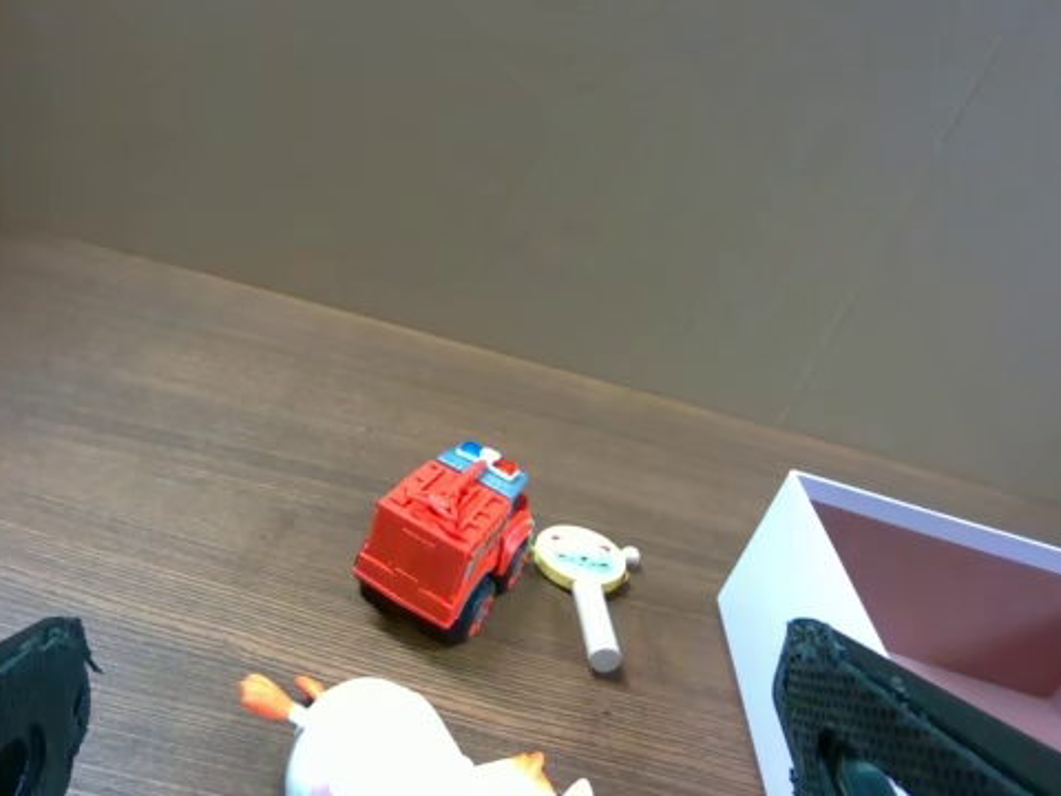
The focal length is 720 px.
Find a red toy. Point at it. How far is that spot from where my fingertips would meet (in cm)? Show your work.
Where the fingertips would meet: pixel (430, 653), depth: about 9.5 cm
Red toy: pixel (443, 553), depth: about 29.8 cm
Ahead = object depth - fingertip depth = 29.8 - 9.5 = 20.3 cm
Right of the fingertips: about 0.3 cm
Down from the fingertips: about 3.0 cm
Straight-line distance = sqrt(ahead^2 + right^2 + down^2) = sqrt(20.3^2 + 0.3^2 + 3.0^2) = 20.5 cm
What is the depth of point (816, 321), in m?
0.58
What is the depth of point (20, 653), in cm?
8.1
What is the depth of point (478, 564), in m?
0.31
